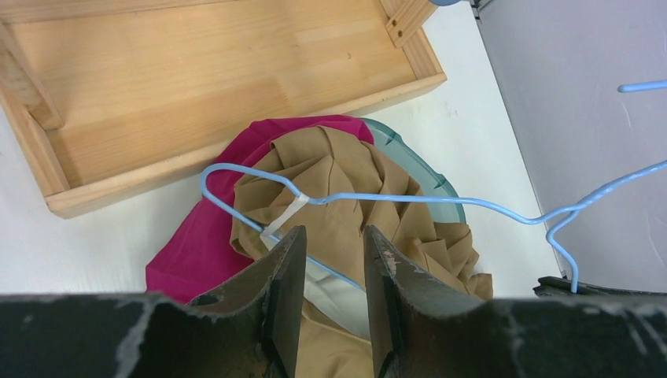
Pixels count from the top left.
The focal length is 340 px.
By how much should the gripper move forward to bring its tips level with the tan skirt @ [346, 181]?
138 mm
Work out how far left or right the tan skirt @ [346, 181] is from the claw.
right by 10 mm
